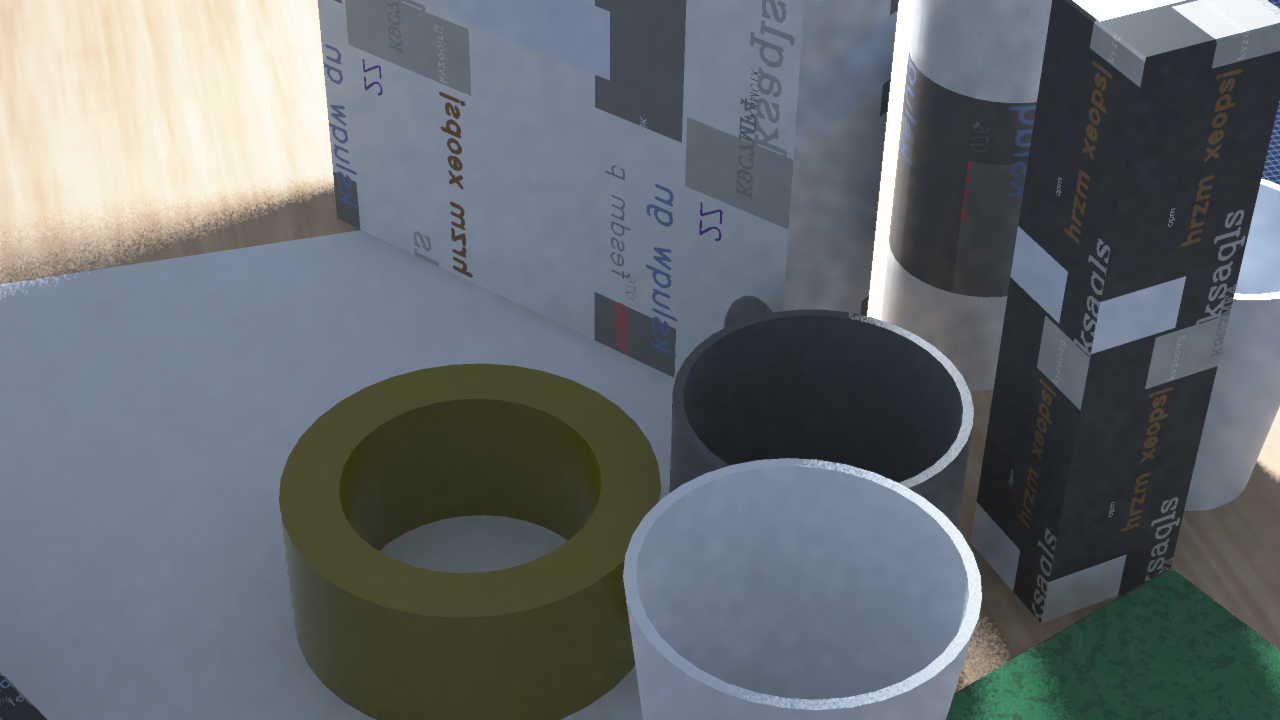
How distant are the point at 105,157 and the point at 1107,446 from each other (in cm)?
42.7

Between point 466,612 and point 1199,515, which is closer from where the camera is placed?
point 466,612

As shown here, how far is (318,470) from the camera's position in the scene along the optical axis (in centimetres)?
62.2

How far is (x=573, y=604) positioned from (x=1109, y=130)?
7.54 inches

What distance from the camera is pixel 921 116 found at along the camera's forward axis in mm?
682

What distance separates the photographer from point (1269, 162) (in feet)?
7.859

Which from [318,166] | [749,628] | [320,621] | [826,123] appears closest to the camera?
[749,628]

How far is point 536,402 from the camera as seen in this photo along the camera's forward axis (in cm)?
64.8

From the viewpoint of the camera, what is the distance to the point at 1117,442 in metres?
0.609

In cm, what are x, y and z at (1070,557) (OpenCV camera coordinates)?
(12.7, 5.8, 63.1)

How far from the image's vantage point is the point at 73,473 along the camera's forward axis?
27.22 inches

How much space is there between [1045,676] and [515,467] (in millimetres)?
176

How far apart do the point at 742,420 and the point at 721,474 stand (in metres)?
0.131

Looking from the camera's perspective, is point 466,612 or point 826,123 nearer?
point 466,612

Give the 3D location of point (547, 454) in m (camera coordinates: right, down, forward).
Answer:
(-0.028, 0.029, 0.654)

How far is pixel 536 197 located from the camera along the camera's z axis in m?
0.730

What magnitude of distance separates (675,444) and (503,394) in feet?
0.231

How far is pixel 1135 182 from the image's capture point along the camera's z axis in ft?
1.796

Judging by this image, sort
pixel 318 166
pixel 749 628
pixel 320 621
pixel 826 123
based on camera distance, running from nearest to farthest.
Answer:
pixel 749 628 < pixel 320 621 < pixel 826 123 < pixel 318 166

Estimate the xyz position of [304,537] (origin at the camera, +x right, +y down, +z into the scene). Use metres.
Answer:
(-0.094, 0.050, 0.600)

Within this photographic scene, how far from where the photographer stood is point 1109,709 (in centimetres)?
58.4

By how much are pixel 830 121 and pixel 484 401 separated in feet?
0.450

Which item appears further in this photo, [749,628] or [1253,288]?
[1253,288]
